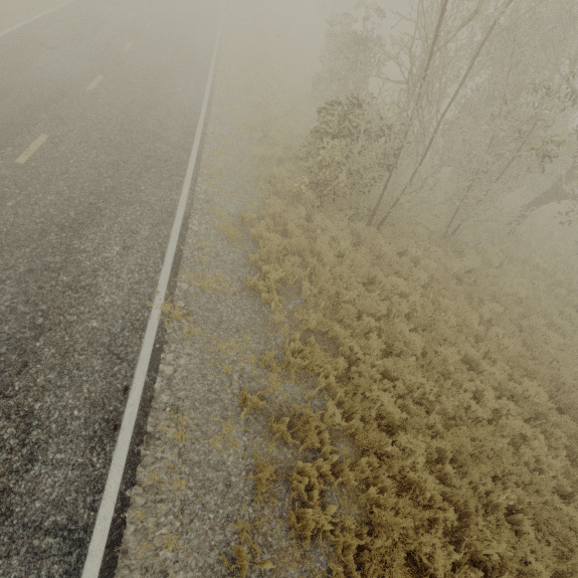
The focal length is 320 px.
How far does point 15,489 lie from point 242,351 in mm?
3590

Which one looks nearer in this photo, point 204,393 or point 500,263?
point 204,393

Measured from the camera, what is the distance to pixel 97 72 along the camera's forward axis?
1196cm

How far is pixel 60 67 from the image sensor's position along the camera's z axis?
11.4 m

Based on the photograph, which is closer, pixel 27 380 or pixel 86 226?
pixel 27 380

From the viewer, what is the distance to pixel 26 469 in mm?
4119

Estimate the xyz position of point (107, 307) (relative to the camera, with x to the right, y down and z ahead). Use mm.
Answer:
(-3310, 334, 5945)

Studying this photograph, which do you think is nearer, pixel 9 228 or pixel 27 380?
pixel 27 380

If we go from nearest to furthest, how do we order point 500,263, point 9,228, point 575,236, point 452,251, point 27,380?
point 27,380
point 9,228
point 452,251
point 500,263
point 575,236

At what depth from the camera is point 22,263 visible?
595cm

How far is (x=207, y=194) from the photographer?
9.51 meters

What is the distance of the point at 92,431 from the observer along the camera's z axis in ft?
15.2

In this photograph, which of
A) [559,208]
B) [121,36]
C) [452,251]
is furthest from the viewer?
[559,208]

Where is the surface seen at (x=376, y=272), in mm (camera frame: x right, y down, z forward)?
(2449, -442, 8920)

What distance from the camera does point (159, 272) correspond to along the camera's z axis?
6882 mm

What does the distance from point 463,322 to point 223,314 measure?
660cm

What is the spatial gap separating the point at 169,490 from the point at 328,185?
9.78 meters

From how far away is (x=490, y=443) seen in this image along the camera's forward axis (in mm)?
6226

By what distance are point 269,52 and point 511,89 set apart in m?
15.6

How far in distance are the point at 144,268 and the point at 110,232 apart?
1234 millimetres

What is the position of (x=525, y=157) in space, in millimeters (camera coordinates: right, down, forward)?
(7179, -3991, 9602)

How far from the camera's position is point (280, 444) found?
5.44 meters

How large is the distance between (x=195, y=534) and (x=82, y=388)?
2.65 m
